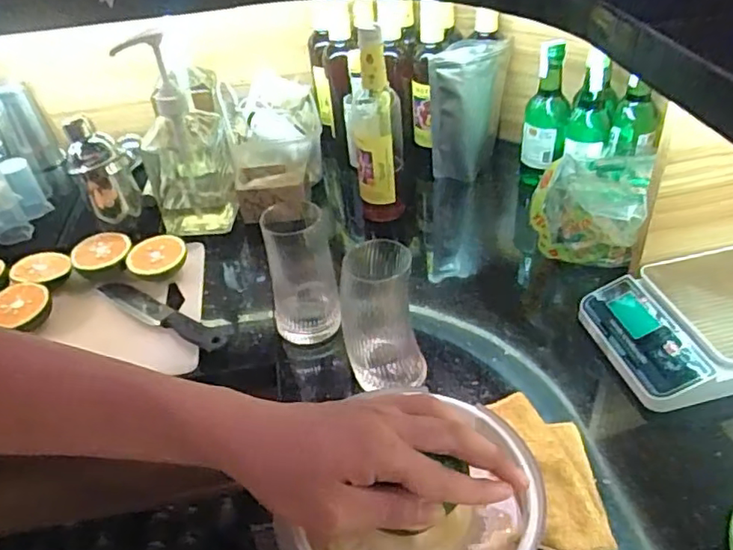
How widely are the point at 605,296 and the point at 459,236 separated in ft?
1.347

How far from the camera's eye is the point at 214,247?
87.3 cm

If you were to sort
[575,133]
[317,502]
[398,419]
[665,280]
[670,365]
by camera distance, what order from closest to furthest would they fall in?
[317,502] → [398,419] → [670,365] → [665,280] → [575,133]

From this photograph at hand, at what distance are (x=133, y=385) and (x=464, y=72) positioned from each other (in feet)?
2.150

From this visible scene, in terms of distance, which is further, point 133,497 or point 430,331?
point 430,331

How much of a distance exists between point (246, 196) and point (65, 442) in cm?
58.1

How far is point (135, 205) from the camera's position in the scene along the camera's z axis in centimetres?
89.6

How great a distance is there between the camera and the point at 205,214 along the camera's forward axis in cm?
87.2

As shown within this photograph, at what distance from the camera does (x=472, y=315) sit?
3.587ft

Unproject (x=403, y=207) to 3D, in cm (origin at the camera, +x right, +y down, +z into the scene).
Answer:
(5.5, -10.0, 87.6)

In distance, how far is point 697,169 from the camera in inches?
23.45

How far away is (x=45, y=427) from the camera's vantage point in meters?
0.307

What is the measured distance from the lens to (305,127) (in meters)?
0.920

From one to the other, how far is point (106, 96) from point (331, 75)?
397 mm

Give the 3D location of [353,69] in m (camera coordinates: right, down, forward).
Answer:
(-0.020, -0.316, 0.913)

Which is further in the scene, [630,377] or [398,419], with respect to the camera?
[630,377]

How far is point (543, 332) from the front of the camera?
973 millimetres

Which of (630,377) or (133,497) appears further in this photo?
(133,497)

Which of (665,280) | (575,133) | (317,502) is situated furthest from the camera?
(575,133)

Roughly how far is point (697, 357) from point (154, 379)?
49.7cm

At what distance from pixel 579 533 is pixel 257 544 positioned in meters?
0.792

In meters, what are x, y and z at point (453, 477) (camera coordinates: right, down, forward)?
(0.047, 0.110, 0.322)

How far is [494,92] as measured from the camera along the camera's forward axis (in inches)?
33.84
